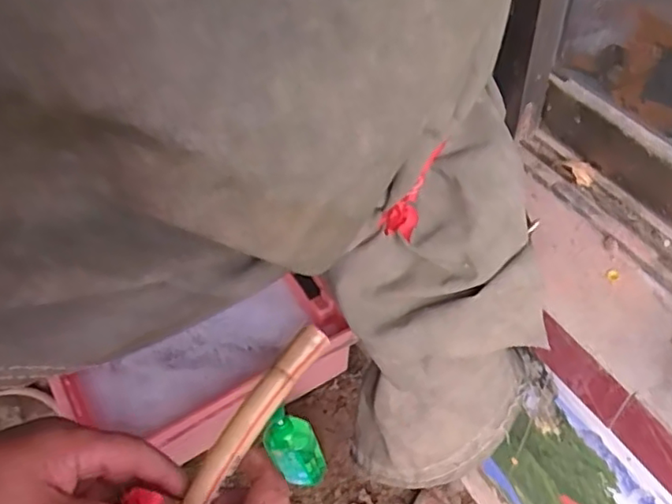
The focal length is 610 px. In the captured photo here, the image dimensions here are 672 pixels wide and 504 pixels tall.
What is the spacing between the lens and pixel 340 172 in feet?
1.005

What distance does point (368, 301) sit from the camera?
54.4cm

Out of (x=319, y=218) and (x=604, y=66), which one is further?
(x=604, y=66)

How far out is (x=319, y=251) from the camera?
357mm

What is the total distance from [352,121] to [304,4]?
0.066 metres

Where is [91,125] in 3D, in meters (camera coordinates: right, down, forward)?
(-0.080, -0.042, 0.214)

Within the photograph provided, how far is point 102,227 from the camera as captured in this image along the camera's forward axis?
0.926 ft

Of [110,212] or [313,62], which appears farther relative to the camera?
[110,212]

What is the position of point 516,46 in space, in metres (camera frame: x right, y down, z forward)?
(0.170, -0.193, 0.567)

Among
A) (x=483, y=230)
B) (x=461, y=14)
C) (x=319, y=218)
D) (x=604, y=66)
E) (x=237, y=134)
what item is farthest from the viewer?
(x=604, y=66)

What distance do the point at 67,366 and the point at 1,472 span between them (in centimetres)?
6.4

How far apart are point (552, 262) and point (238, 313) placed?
86.9cm

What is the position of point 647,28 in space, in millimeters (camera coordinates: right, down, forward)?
(613, -442, 1158)

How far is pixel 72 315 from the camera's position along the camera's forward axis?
1.101 feet

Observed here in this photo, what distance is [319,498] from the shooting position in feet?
4.163

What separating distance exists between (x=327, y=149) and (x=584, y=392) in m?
0.392

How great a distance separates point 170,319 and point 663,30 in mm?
1165

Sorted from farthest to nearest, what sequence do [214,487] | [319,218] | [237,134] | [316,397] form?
1. [316,397]
2. [214,487]
3. [319,218]
4. [237,134]

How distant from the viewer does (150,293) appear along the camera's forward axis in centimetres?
37.8

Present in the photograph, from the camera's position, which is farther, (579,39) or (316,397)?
(316,397)

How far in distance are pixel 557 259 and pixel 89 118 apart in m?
0.485

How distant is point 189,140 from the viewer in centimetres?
23.5

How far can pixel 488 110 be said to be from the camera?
0.550 meters
